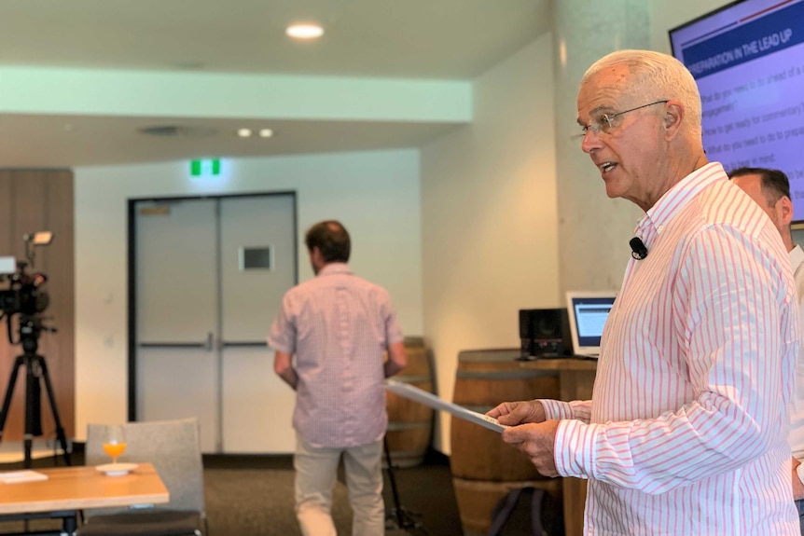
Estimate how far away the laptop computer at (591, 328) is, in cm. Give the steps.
Edge pixels: (591, 291), (591, 357)
Actual span ≈ 23.1 cm
Apparent span = 357 - 291 = 66 px
Focal length ≈ 900 px
Distance from the camera = focal length × actual span / apparent span = 900 × 23.1 / 66 = 315.0 cm
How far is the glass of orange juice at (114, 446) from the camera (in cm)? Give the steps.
Edge pixels: (121, 426), (111, 461)
Actual span ≈ 13.6 cm
Apparent span = √((121 - 111)² + (461 - 426)²) = 36 px
Distance from the camera = focal length × actual span / apparent span = 900 × 13.6 / 36 = 340.0 cm
